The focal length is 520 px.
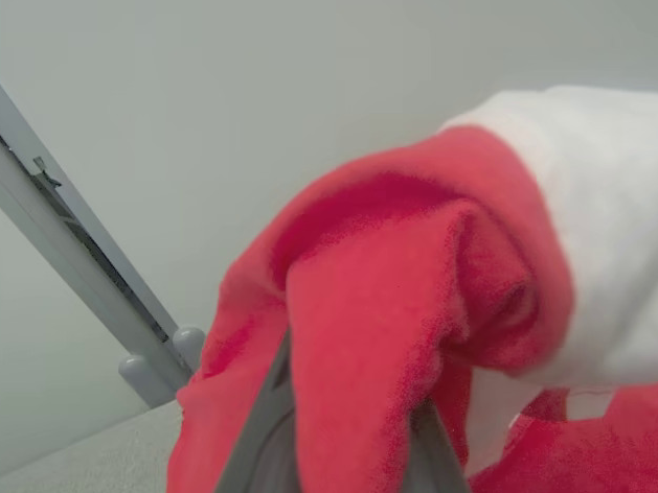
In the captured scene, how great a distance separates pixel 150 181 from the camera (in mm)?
525

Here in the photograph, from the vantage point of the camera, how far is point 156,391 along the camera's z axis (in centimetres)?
65.3

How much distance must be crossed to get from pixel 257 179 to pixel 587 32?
37.9 centimetres

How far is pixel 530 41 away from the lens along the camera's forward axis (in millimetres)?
513

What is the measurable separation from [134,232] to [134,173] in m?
0.07

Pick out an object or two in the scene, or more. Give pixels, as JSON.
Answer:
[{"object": "garment", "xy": [388, 297]}]

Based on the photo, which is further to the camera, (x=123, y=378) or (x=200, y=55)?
(x=123, y=378)

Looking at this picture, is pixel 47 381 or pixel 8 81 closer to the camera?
pixel 8 81

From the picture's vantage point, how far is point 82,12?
0.43 metres

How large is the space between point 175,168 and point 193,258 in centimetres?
11.4

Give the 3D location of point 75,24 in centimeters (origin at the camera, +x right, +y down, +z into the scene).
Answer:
(-22.0, -19.3, 43.2)

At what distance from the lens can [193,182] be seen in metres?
0.53

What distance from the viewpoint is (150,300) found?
0.61m

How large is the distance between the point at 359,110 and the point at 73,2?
0.28 meters

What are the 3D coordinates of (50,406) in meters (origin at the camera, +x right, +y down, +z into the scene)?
(-0.346, 0.199, 0.644)

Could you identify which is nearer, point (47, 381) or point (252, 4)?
point (252, 4)

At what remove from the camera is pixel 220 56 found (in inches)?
18.48

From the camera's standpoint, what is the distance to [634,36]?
1.737 ft
